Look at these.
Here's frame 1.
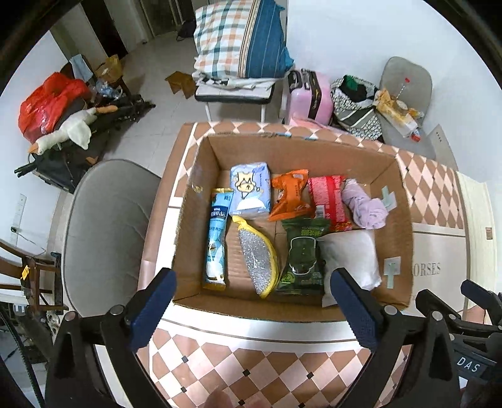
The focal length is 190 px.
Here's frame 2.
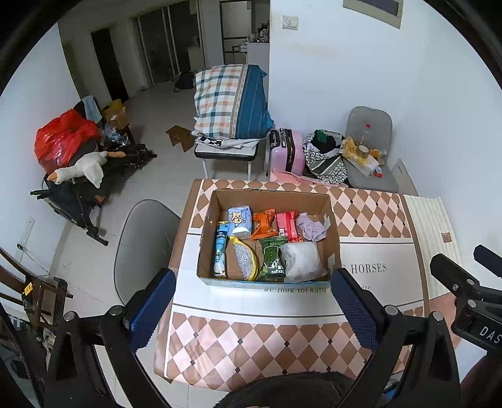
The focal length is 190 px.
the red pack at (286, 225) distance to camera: 52.3 centimeters
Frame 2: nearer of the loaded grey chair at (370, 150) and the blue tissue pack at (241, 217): the blue tissue pack
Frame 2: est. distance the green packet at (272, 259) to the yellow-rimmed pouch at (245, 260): 7.0 centimeters
